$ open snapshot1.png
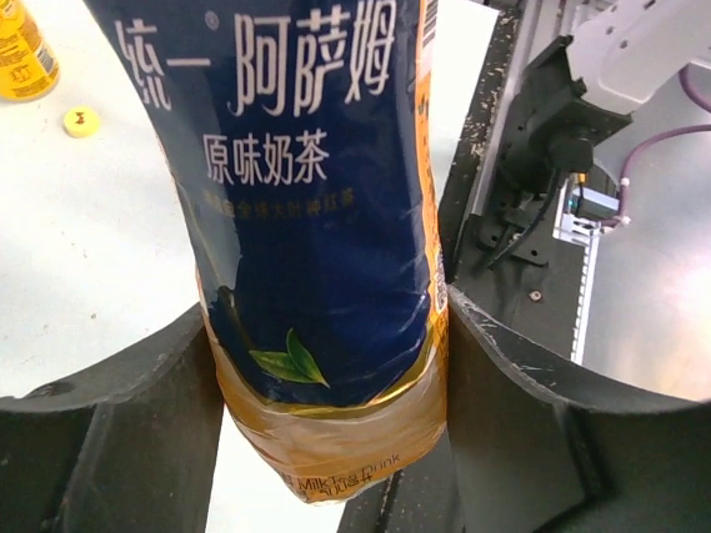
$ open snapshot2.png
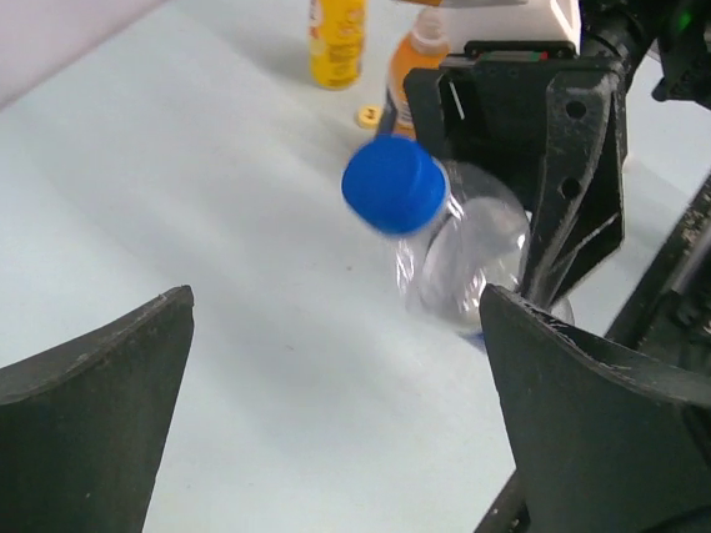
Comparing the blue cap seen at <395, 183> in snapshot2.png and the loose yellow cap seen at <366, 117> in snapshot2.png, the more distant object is the loose yellow cap.
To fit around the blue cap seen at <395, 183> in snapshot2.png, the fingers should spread 3.4 cm.
